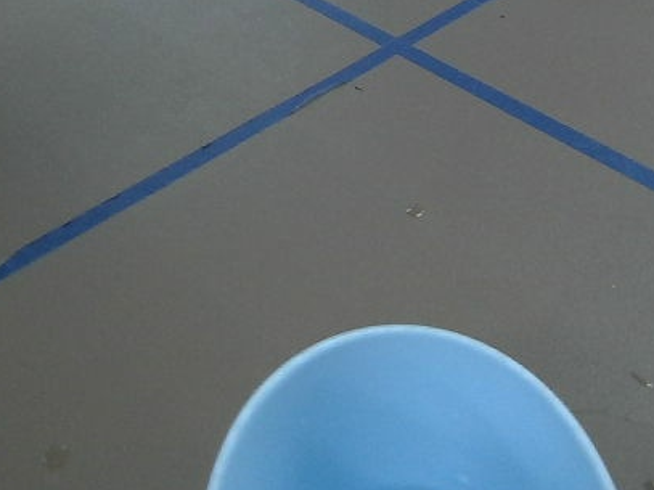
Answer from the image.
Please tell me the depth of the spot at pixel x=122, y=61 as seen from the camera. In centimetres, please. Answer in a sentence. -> The spot at pixel x=122, y=61 sits 36.9 cm from the camera.
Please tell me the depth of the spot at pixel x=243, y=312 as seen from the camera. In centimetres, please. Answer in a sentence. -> The spot at pixel x=243, y=312 sits 25.8 cm from the camera.
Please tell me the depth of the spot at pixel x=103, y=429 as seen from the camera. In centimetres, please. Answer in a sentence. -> The spot at pixel x=103, y=429 sits 23.2 cm from the camera.
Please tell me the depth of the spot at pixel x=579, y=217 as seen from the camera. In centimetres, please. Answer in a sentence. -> The spot at pixel x=579, y=217 sits 27.7 cm from the camera.
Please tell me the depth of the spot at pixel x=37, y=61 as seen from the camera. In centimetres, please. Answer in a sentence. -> The spot at pixel x=37, y=61 sits 37.4 cm from the camera.
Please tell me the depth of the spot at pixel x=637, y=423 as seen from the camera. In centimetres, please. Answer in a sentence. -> The spot at pixel x=637, y=423 sits 22.1 cm from the camera.
